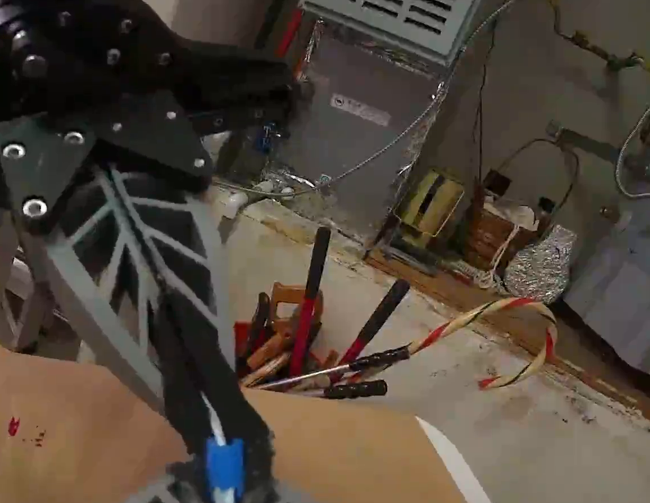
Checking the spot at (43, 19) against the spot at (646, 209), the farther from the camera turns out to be the spot at (646, 209).
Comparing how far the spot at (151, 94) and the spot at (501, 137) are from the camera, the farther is the spot at (501, 137).
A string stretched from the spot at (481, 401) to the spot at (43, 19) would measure 4.3 feet.
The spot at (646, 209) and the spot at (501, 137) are 1.7 feet apart.
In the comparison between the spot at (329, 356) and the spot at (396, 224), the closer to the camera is the spot at (329, 356).
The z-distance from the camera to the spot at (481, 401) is 4.2 feet.
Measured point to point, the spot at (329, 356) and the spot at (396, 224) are 1.4 feet apart.
